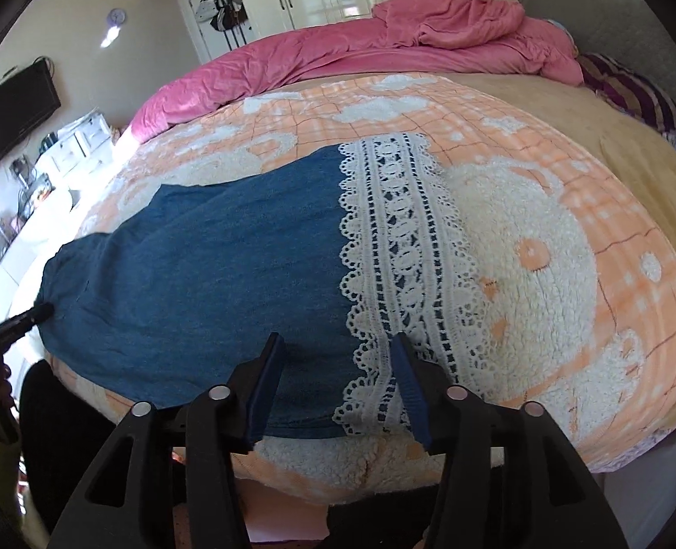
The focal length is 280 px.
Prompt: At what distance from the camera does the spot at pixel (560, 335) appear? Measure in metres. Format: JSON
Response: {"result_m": 0.101}

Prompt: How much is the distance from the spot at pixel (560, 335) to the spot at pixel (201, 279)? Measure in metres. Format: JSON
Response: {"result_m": 0.213}

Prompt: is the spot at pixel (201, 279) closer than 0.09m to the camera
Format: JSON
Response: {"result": false}

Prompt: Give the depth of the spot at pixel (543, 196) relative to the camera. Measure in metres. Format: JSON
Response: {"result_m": 0.163}

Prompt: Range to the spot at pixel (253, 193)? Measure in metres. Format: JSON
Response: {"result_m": 0.189}

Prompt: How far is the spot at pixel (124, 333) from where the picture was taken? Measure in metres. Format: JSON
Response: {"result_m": 0.157}

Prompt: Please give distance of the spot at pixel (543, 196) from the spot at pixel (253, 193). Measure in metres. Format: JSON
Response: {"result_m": 0.224}

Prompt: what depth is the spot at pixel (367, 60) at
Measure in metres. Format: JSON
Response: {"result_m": 0.593}

